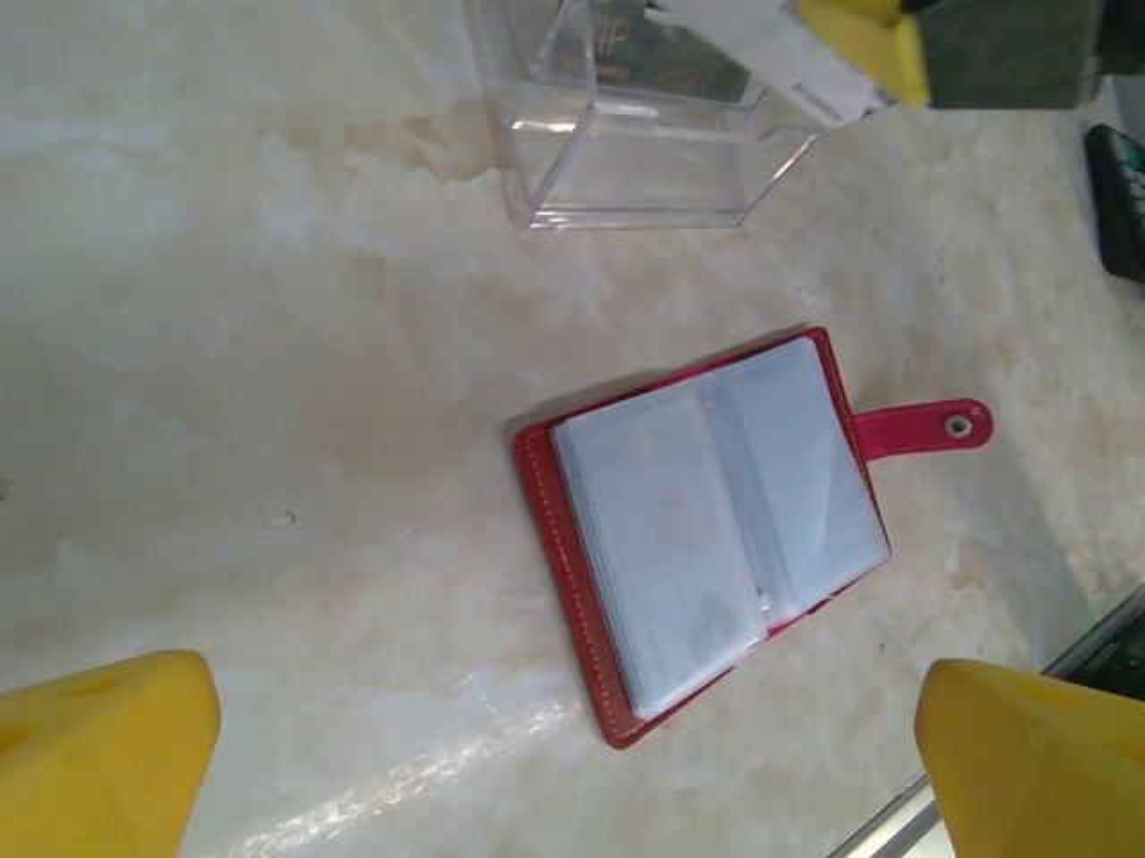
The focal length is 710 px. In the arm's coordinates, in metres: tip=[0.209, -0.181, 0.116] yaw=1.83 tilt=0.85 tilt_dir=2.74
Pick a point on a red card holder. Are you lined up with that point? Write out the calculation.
Red card holder: pixel (956, 424)
Spot straight below the gripper: (331, 630)
Error right in the image ≈ 0.231 m
Error up in the image ≈ 0.073 m
Image right, in the arm's axes = (cos(yaw), sin(yaw)) = (cos(1.83), sin(1.83)) = (-0.256, 0.967)
Image up, in the arm's axes = (-sin(yaw), cos(yaw)) = (-0.967, -0.256)
Move = error right * image right + error up * image up = 0.231 * (-0.256, 0.967) + 0.073 * (-0.967, -0.256) = (-0.130, 0.205) m
New position = tip + move = (0.209, -0.181) + (-0.130, 0.205) = (0.079, 0.024) m
Distance to move = sqrt((-0.130)^2 + 0.205^2) = 0.243 m
Lined up (within 0.02 m)? 0.243 >= 0.02, so no
